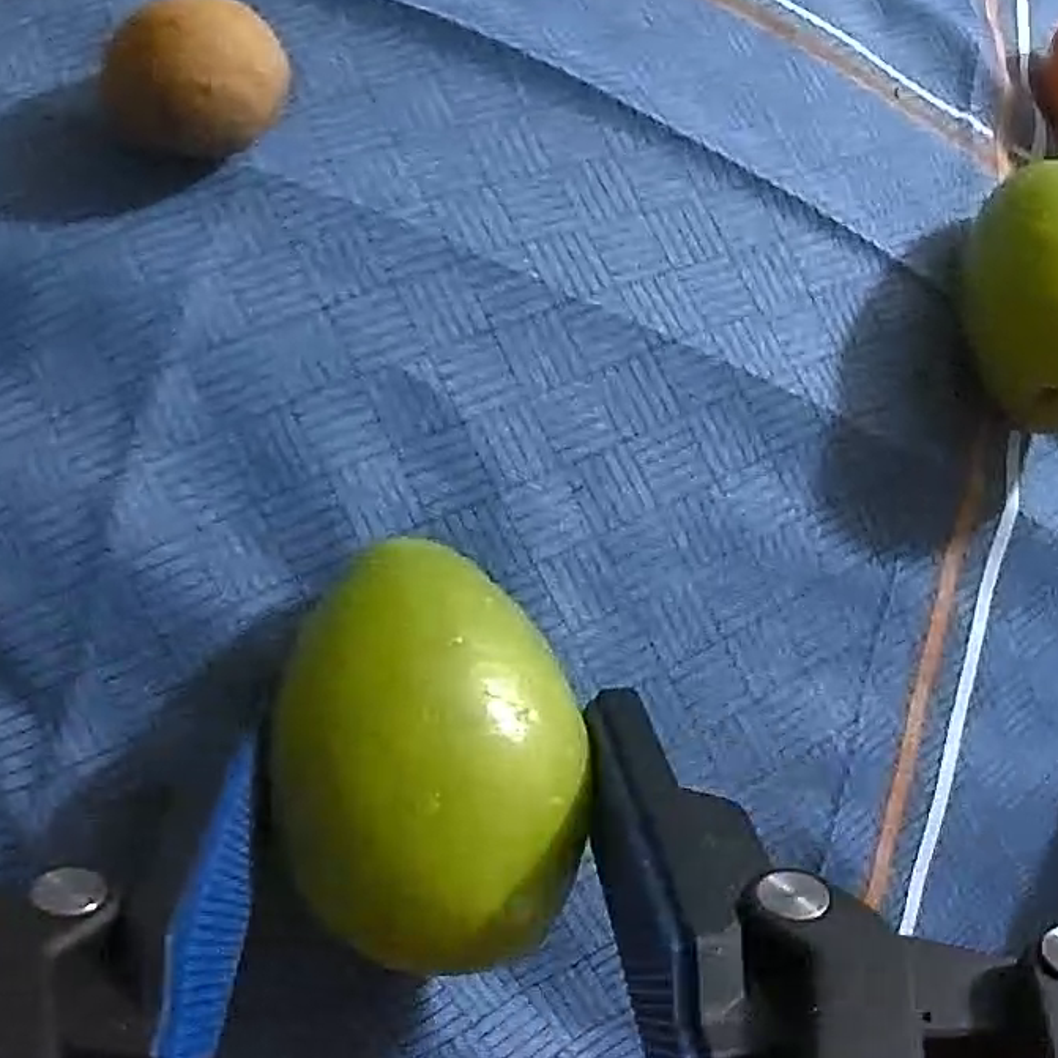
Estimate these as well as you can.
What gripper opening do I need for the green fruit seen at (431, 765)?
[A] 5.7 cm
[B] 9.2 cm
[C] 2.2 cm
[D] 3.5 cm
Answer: D
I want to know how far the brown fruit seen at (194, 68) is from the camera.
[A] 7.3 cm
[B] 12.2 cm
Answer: B
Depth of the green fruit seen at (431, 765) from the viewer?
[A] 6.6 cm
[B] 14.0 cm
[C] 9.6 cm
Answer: C
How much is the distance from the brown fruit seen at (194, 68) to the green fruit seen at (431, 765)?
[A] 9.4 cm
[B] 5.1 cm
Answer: A
